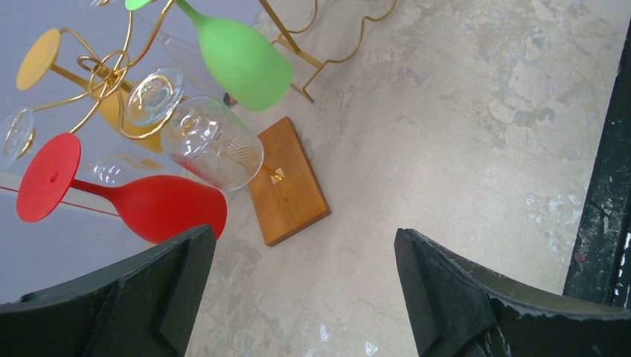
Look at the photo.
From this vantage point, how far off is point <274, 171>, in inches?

21.7 inches

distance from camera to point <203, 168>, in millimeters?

281 millimeters

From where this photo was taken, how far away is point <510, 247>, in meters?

0.389 meters

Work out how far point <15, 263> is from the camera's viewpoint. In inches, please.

20.2 inches

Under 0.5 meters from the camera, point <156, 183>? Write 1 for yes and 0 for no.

1

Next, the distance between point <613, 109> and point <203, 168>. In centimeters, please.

48.5 centimeters

